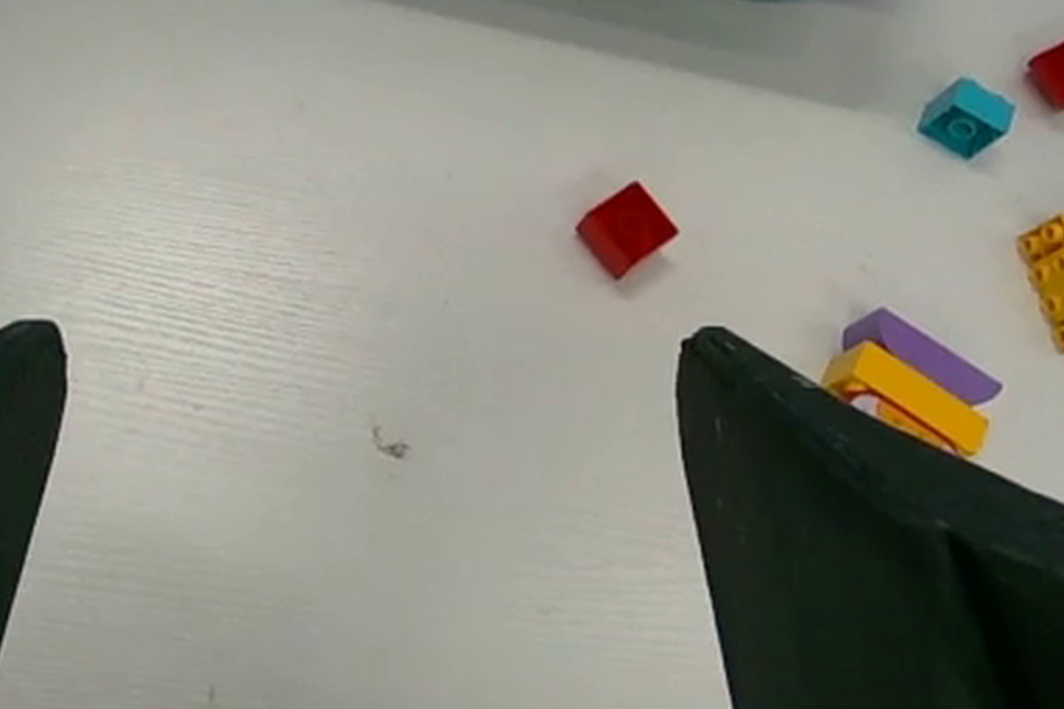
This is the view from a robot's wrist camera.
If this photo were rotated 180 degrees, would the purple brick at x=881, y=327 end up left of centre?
yes
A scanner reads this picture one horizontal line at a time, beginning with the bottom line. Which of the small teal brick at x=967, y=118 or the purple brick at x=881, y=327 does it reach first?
the purple brick
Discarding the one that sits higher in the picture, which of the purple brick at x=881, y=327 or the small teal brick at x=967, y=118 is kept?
the purple brick
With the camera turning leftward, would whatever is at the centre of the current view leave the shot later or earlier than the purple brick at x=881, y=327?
later
